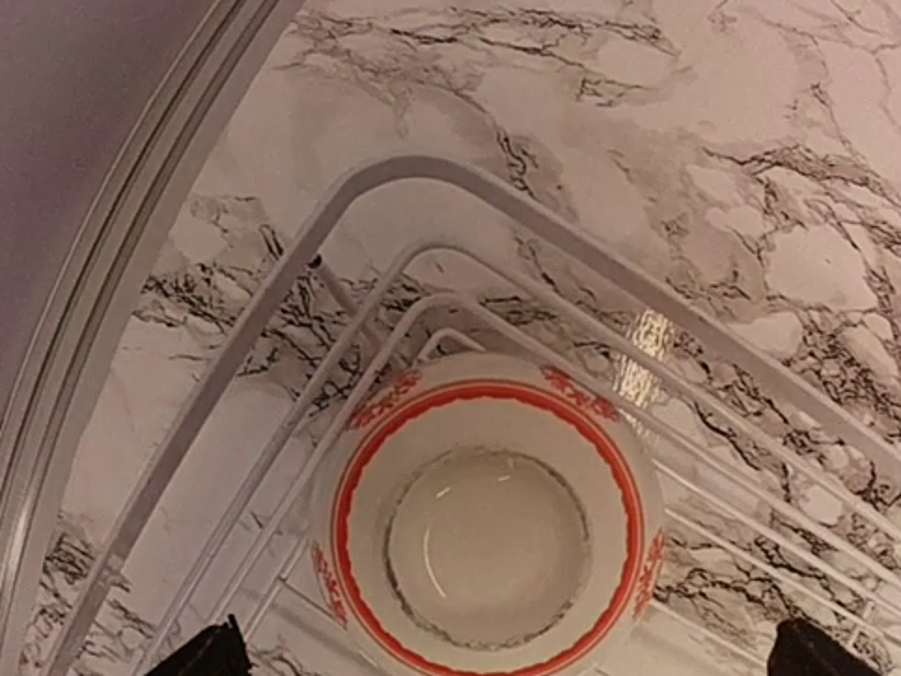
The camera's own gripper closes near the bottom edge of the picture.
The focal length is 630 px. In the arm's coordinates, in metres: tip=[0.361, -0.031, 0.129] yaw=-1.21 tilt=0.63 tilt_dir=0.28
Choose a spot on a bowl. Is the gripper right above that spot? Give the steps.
Bowl: pixel (485, 508)
Going straight down, the gripper lands at: (495, 608)
Error right in the picture ≈ -0.002 m
Error up in the picture ≈ 0.023 m
Picture right, in the arm's axes = (cos(yaw), sin(yaw)) = (cos(-1.21), sin(-1.21)) = (0.353, -0.936)
Picture up, in the arm's axes = (-sin(yaw), cos(yaw)) = (0.936, 0.353)
Move = error right × picture right + error up × picture up = -0.002 × (0.353, -0.936) + 0.023 × (0.936, 0.353) = (0.021, 0.010) m
Goal = tip + move = (0.361, -0.031) + (0.021, 0.010) = (0.382, -0.021) m
Length of the move = √(0.021² + 0.010²) = 0.023 m
Lined up (within 0.02 m)? 0.023 ≥ 0.02, so no
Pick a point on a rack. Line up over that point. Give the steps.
Rack: pixel (763, 523)
Going straight down, the gripper lands at: (495, 608)
Error right in the picture ≈ 0.110 m
Error up in the picture ≈ 0.006 m
Picture right, in the arm's axes = (cos(yaw), sin(yaw)) = (cos(-1.21), sin(-1.21)) = (0.353, -0.936)
Picture up, in the arm's axes = (-sin(yaw), cos(yaw)) = (0.936, 0.353)
Move = error right × picture right + error up × picture up = 0.110 × (0.353, -0.936) + 0.006 × (0.936, 0.353) = (0.044, -0.101) m
Goal = tip + move = (0.361, -0.031) + (0.044, -0.101) = (0.405, -0.132) m
Length of the move = √(0.044² + (-0.101)²) = 0.110 m
Already lined up (within 0.02 m)? 0.110 ≥ 0.02, so no
